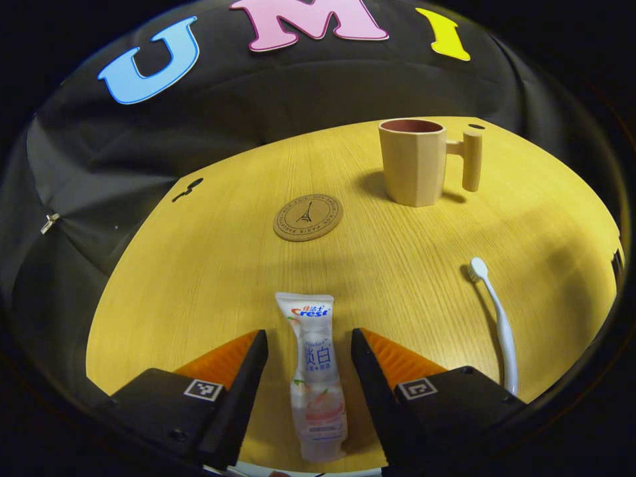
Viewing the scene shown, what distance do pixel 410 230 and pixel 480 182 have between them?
188 millimetres

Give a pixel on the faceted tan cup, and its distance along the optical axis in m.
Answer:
[416, 163], 0.196 m

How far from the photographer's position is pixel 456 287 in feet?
0.506

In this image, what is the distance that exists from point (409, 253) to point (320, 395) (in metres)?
0.162

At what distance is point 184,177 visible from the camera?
1.877 feet

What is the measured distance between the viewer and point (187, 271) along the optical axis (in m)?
0.242

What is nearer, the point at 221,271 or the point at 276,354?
the point at 276,354

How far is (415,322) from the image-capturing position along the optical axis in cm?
14.3

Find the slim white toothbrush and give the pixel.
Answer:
(507, 339)

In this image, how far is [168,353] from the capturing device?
155mm

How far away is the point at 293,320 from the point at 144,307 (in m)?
0.230

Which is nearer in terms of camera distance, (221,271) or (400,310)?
(400,310)

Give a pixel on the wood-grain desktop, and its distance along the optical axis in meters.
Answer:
(203, 279), 0.226 meters

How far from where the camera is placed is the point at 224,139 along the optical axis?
51.5 cm

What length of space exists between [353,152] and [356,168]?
8.5 cm

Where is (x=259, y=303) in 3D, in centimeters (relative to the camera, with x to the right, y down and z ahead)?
(-5.6, 7.1, 18.9)

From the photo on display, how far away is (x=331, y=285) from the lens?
0.188 m

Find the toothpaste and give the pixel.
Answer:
(316, 373)

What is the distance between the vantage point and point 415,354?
97 millimetres

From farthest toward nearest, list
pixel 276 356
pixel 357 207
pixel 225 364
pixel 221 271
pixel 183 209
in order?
pixel 183 209
pixel 357 207
pixel 221 271
pixel 276 356
pixel 225 364

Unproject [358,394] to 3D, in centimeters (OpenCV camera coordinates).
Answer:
(3.0, 12.4, 10.9)

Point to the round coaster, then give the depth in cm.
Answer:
(308,216), 27.1 cm
